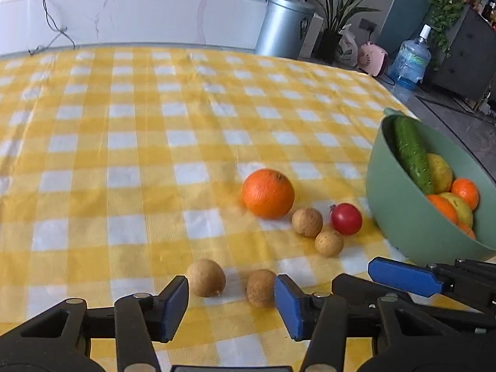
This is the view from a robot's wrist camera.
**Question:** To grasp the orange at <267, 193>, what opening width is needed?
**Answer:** Something like 4.5cm.

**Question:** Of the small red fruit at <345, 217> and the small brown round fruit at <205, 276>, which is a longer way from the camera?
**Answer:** That would be the small red fruit.

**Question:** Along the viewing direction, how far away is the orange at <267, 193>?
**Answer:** I'd estimate 25.2cm.

